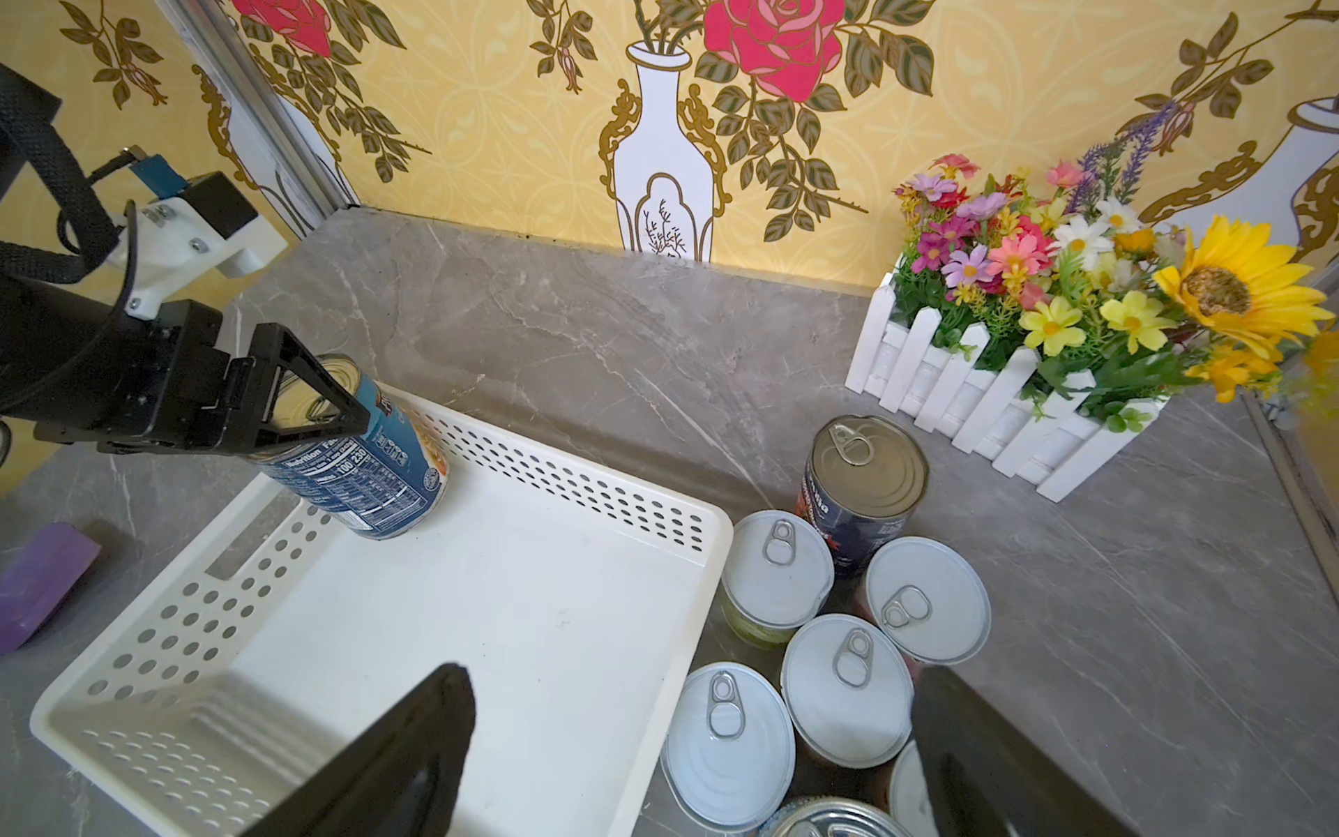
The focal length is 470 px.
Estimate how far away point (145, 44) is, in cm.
51.1
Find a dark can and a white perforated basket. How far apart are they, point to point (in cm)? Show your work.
Dark can: pixel (867, 472), depth ≈ 29.9 cm
White perforated basket: pixel (551, 582), depth ≈ 37.4 cm
Offset across the image ≈ 23.9 cm
Depth offset = 37.4 − 29.9 = 7.5 cm
Distance = √(offset across the image² + depth offset²) = √(23.9² + 7.5²) = 25.0 cm
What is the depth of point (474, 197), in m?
0.648
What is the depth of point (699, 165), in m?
0.532
